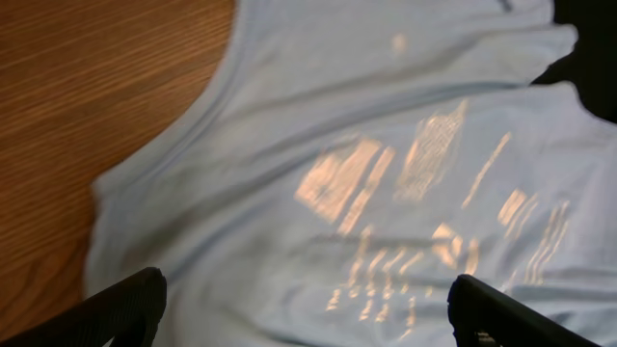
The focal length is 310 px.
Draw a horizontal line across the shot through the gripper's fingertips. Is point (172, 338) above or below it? Below
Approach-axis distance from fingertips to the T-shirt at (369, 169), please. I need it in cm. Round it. About 22 cm
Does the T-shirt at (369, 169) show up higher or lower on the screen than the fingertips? Higher
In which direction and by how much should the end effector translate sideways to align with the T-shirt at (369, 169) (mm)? 61 mm right
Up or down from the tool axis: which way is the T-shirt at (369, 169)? Down
